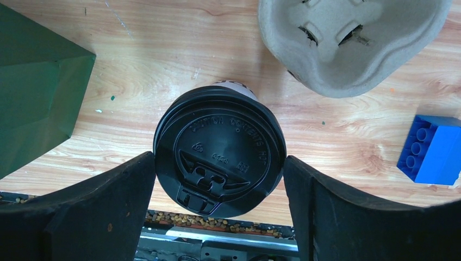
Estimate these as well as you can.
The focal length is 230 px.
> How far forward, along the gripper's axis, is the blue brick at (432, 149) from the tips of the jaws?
The approach-axis offset between the TCP and the blue brick at (432, 149) is 47 millimetres.
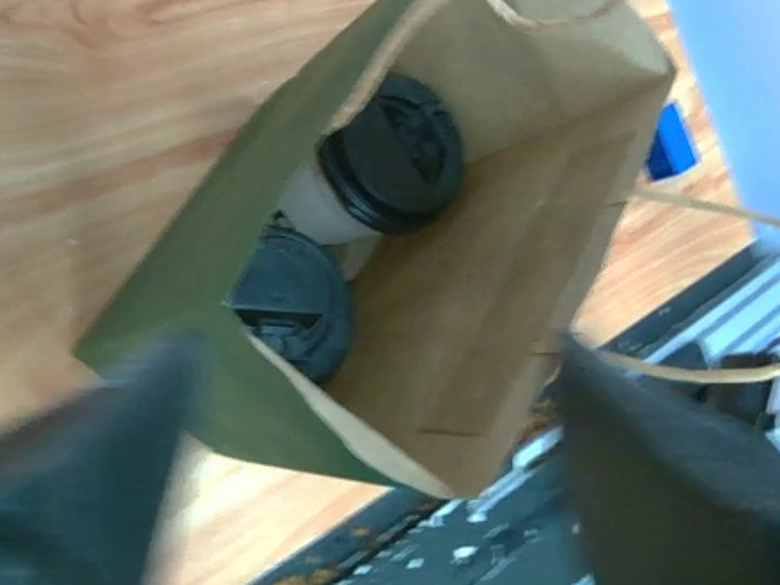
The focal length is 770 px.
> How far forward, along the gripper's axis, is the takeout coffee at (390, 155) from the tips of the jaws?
The approach-axis offset between the TCP and the takeout coffee at (390, 155) is 216 millimetres.
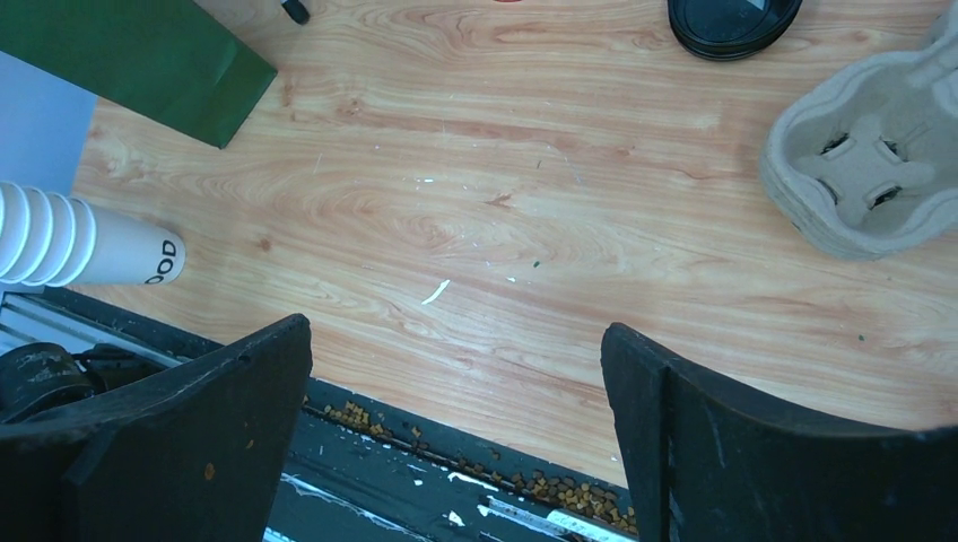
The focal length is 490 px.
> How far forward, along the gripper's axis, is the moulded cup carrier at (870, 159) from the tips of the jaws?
The approach-axis offset between the TCP and the moulded cup carrier at (870, 159) is 171 millimetres.
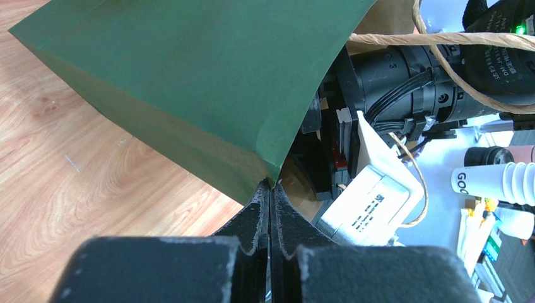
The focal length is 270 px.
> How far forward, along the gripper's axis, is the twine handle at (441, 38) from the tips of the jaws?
The approach-axis offset between the TCP and the twine handle at (441, 38) is 61 millimetres.
